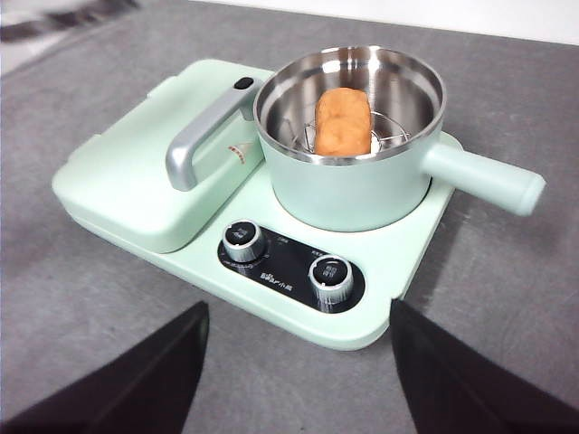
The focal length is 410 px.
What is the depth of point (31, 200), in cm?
52.4
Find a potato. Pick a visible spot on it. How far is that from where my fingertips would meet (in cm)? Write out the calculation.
Where the fingertips would meet: at (300, 313), depth ≈ 12.3 cm
Potato: at (343, 122), depth ≈ 32.2 cm
Ahead = object depth − fingertip depth = 32.2 − 12.3 = 19.9 cm
Right of the fingertips ≈ 3.6 cm
Down from the fingertips ≈ -10.3 cm
Straight-line distance = √(ahead² + right² + down²) = √(19.9² + 3.6² + (-10.3)²) = 22.7 cm
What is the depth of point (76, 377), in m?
0.358
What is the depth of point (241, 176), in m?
0.403
